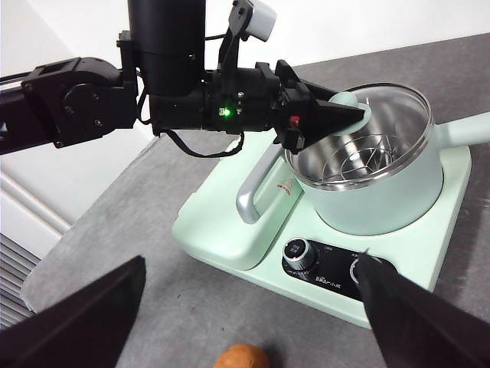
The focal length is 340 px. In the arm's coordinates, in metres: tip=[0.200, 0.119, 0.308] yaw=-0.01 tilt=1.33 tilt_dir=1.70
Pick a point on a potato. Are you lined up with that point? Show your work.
Potato: at (241, 357)
Where the gripper would land, going straight down: below the image
Offset right in the image ~ -0.143 m
Offset up in the image ~ 0.102 m
Image right, in the arm's axes = (cos(yaw), sin(yaw)) = (cos(-0.01), sin(-0.01)) = (1.000, -0.010)
Image up, in the arm's axes = (-sin(yaw), cos(yaw)) = (0.010, 1.000)
Move = offset right * image right + offset up * image up = -0.143 * (1.000, -0.010) + 0.102 * (0.010, 1.000) = (-0.142, 0.103) m
New position = tip + move = (0.200, 0.119) + (-0.142, 0.103) = (0.058, 0.222) m
Distance to move = sqrt((-0.142)**2 + 0.103**2) = 0.175 m
Lined up (within 0.02 m)? 0.175 >= 0.02, so no
